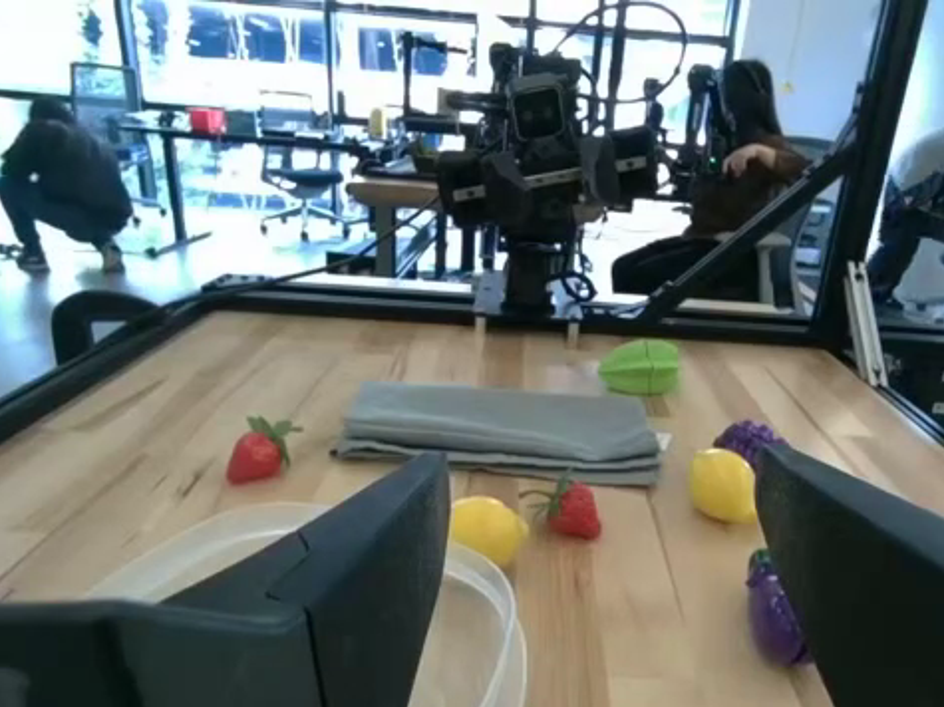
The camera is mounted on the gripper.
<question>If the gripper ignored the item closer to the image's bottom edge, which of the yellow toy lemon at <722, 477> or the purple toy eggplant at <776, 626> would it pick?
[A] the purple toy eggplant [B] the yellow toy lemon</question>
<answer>B</answer>
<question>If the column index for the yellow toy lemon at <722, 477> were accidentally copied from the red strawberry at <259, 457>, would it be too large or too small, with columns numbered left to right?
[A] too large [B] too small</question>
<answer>B</answer>
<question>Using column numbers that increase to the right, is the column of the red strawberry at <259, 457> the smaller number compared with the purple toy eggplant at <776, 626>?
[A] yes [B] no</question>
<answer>A</answer>
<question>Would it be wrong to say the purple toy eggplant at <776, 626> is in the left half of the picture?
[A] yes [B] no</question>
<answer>A</answer>
